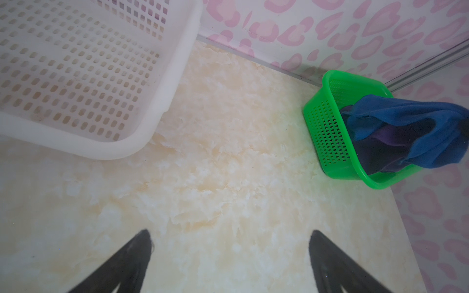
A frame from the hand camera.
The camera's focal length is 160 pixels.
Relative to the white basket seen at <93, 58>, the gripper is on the right.
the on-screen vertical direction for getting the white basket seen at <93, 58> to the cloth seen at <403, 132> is down
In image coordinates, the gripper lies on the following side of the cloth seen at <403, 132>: left.
